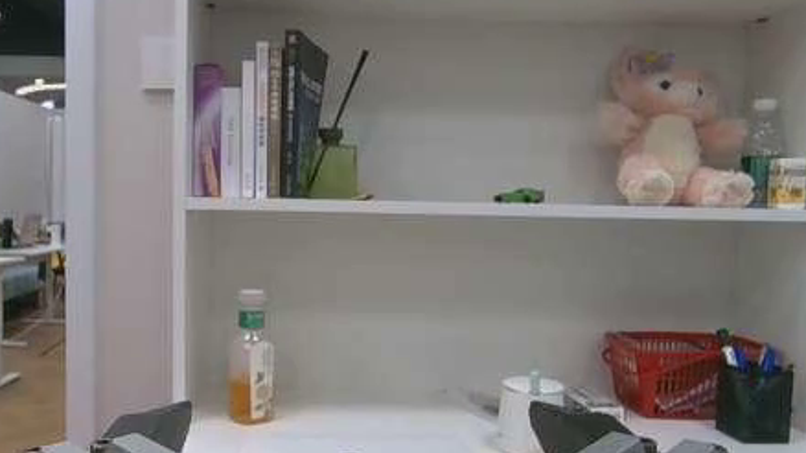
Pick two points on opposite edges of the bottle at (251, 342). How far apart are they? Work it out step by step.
True size ≈ 20.3 cm
Endpoints: (251, 290), (251, 422)
Size in the image = 422 - 290 = 132 px
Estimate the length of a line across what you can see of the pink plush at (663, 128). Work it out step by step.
True size ≈ 23.2 cm
Endpoints: (602, 128), (746, 128)
Size in the image = 746 - 602 = 144 px
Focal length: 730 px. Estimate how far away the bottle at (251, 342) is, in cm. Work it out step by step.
Depth = focal length · true size / size in the image = 730 · 20.3 / 132 = 112.3 cm
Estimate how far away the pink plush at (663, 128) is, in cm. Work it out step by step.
Depth = focal length · true size / size in the image = 730 · 23.2 / 144 = 117.6 cm
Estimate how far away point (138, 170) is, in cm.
132.4
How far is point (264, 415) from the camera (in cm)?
112.3
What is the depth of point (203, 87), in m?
1.12
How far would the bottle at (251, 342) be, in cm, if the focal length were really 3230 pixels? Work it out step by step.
Depth = focal length · true size / size in the image = 3230 · 20.3 / 132 = 496.7 cm
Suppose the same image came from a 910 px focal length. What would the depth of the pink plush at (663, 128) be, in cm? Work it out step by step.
Depth = focal length · true size / size in the image = 910 · 23.2 / 144 = 146.6 cm
